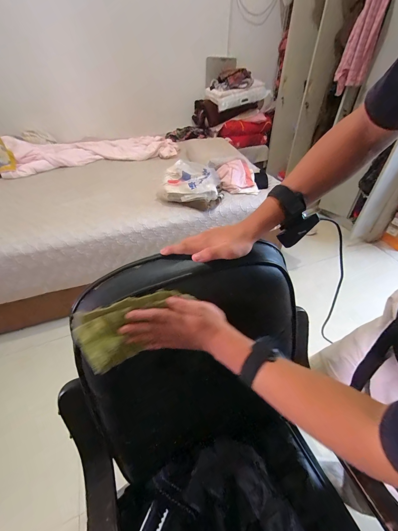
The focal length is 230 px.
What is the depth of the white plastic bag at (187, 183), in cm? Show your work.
Edge pixels: (162, 182), (220, 182)
True size: about 34.3 cm
Apparent size = 220 - 162 = 58 px
Distance from the camera = focal length * true size / apparent size = 230 * 34.3 / 58 = 136.0 cm
